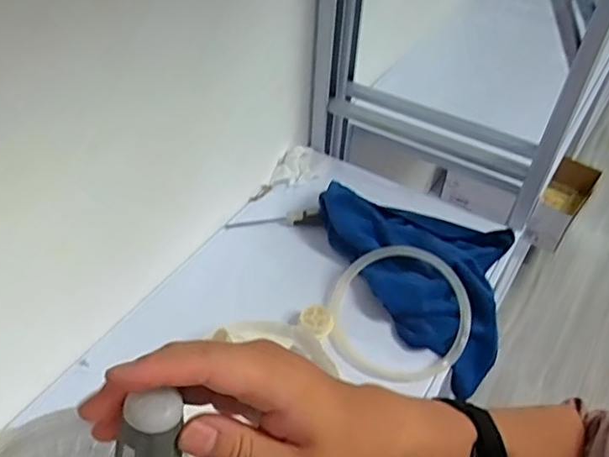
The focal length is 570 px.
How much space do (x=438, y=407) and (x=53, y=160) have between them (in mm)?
729

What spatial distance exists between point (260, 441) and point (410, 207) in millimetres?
733

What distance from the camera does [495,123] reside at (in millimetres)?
2347

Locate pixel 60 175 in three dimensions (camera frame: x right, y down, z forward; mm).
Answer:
(-393, -86, 891)

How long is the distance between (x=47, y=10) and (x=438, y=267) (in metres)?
0.676

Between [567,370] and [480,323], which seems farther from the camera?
[567,370]

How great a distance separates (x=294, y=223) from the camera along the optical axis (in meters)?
0.938

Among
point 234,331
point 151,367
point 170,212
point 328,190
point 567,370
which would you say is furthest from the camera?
point 567,370

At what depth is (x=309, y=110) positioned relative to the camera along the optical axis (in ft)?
3.479

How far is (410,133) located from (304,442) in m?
0.827

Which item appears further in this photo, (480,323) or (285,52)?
(285,52)

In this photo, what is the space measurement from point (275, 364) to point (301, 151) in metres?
0.797

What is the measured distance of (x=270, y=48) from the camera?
97.1 centimetres

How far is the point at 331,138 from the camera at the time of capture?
1.116 meters

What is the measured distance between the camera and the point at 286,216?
944 millimetres

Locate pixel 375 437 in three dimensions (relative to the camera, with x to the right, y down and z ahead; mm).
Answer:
(37, 108, 295)

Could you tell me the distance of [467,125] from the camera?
97.0cm

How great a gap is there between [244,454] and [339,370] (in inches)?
18.99

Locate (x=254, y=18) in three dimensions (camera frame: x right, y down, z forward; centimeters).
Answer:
(-8.2, -34.7, 93.2)

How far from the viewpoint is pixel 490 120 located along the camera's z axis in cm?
230.6

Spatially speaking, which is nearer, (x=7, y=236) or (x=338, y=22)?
(x=7, y=236)

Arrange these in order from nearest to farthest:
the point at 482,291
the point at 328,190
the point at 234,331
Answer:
1. the point at 234,331
2. the point at 482,291
3. the point at 328,190

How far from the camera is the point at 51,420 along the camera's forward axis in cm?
46.0
